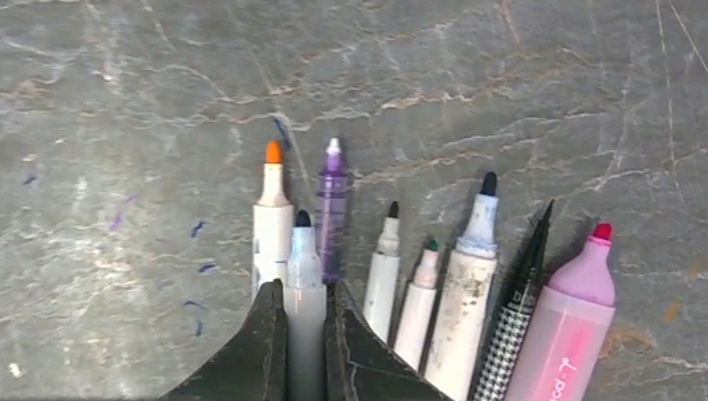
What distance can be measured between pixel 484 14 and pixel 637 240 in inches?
3.57

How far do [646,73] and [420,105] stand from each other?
2.90 inches

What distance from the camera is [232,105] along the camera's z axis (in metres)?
0.19

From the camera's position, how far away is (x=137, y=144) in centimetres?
18.8

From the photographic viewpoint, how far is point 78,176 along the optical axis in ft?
0.62

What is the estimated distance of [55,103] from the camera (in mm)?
186

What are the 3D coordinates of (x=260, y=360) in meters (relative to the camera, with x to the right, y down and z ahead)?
(-0.015, 0.026, 0.091)

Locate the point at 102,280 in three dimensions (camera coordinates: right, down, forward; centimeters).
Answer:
(-8.6, 2.7, 19.1)

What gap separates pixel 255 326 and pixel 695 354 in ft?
0.55

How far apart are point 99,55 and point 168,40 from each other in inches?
0.90

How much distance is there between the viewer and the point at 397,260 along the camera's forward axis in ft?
0.64

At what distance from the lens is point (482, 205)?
18.9 centimetres

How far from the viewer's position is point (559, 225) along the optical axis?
0.20 meters

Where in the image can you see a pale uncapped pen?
[303,258]

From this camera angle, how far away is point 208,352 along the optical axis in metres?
0.20
